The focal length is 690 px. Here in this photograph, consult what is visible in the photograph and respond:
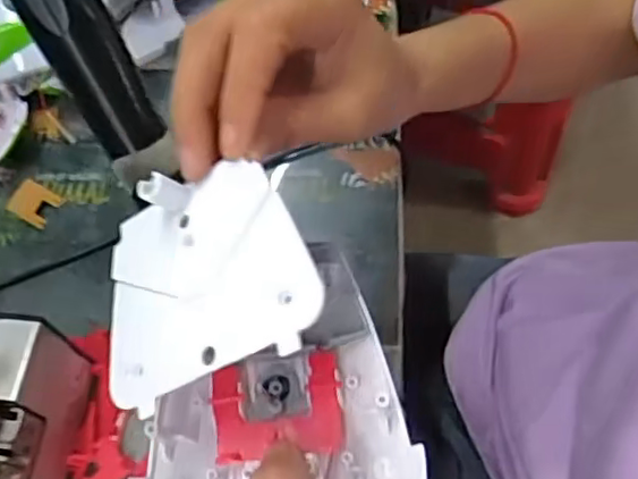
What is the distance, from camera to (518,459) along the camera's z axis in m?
0.46

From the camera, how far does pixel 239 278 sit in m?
0.21

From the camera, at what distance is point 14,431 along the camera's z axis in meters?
0.31

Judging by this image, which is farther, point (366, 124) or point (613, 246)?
point (613, 246)

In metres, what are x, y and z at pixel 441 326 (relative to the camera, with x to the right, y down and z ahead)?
(0.102, 0.072, 0.581)

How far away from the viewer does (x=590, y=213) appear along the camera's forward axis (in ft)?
4.01

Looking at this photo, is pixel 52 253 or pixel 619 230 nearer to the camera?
pixel 52 253

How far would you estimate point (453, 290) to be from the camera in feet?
2.00

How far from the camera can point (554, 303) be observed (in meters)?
0.51

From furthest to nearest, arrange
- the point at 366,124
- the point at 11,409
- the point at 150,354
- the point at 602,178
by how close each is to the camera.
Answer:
1. the point at 602,178
2. the point at 11,409
3. the point at 366,124
4. the point at 150,354

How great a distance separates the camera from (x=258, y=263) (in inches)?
8.29

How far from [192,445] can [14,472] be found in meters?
0.11

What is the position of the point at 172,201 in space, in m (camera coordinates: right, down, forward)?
(-0.048, -0.013, 0.228)

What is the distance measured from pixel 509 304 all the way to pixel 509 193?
28.71 inches

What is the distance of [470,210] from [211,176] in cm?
106.2

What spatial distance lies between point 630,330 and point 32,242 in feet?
1.17

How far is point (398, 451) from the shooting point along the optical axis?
0.799ft

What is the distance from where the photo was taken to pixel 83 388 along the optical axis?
0.37m

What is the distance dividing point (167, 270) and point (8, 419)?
144 mm

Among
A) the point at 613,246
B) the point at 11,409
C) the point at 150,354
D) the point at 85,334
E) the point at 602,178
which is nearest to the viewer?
the point at 150,354

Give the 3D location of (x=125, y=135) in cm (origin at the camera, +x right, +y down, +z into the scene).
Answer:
(-9.9, -5.3, 34.9)

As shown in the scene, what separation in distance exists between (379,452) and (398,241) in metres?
0.20

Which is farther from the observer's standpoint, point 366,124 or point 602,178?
point 602,178
